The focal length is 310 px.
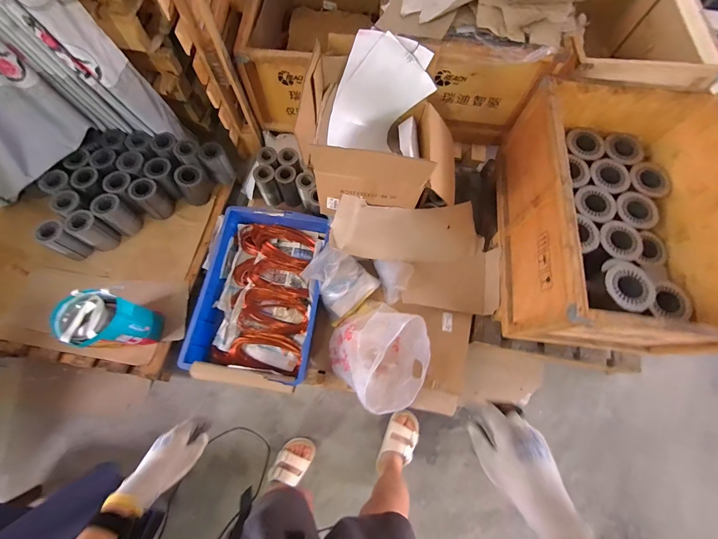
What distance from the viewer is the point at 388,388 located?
3.747ft

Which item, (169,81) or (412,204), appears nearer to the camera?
(412,204)

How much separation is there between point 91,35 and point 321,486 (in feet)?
5.889

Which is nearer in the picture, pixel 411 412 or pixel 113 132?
pixel 411 412

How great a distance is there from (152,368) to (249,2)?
62.52 inches

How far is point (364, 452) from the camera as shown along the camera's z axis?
4.086 ft

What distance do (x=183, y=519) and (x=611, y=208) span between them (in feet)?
6.599

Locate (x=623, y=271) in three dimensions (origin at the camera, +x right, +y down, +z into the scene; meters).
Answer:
(0.869, 0.008, 1.010)

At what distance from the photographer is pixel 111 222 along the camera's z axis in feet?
4.280

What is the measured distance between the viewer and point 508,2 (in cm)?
103.1

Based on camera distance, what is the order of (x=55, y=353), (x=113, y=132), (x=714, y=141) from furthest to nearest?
(x=113, y=132), (x=55, y=353), (x=714, y=141)

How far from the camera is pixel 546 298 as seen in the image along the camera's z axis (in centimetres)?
100.9

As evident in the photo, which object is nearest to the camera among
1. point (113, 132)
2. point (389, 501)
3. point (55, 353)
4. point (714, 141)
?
point (389, 501)

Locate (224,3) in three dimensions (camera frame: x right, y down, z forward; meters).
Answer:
(-0.595, -1.178, 1.359)

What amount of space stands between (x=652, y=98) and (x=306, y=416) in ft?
6.055

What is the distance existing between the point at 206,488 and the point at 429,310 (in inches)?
45.64

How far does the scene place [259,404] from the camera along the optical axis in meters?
1.315

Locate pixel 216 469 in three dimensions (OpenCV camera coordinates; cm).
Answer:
(-59.2, 83.0, 127.2)

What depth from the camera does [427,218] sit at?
1.204m

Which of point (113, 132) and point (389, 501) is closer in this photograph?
point (389, 501)

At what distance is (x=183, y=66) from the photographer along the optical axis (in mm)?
1332

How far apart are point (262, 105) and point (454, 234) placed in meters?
1.114

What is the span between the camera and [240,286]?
50.03 inches
